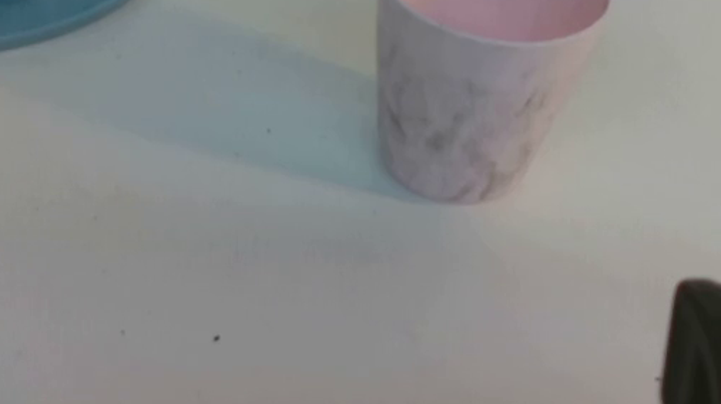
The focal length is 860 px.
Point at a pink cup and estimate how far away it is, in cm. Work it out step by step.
Location: (485, 56)
Opposite edges: (376, 59), (586, 59)
Apparent span = 586 - 376 = 210 px
True span ~ 6.7 cm
Depth = focal length * true span / apparent span = 860 * 6.7 / 210 = 27.4 cm
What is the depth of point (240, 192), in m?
0.304
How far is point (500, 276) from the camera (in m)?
0.290
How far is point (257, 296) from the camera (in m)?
0.272
